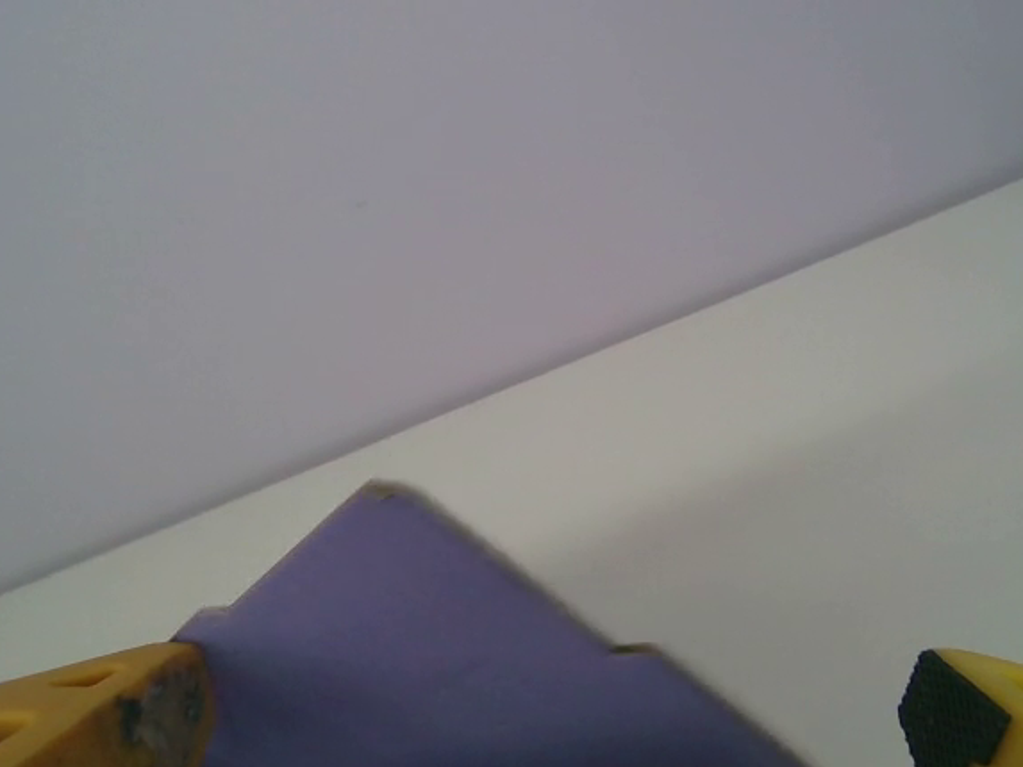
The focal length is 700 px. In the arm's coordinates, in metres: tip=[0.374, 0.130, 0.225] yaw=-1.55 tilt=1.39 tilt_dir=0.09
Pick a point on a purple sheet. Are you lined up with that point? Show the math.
Purple sheet: at (479, 716)
Going straight down, the gripper lands: below the image
Gap right in the image ≈ -0.012 m
Gap up in the image ≈ 0.000 m
Image right, in the arm's axes = (cos(yaw), sin(yaw)) = (cos(-1.55), sin(-1.55)) = (0.021, -1.000)
Image up, in the arm's axes = (-sin(yaw), cos(yaw)) = (1.000, 0.021)
Move = gap right × image right + gap up × image up = -0.012 × (0.021, -1.000) + 0.000 × (1.000, 0.021) = (0.000, 0.012) m
Target = tip + move = (0.374, 0.130) + (0.000, 0.012) = (0.374, 0.142) m
Length of the move = √(0.000² + 0.012²) = 0.012 m
Lined up (within 0.02 m)? 0.012 < 0.02, so yes
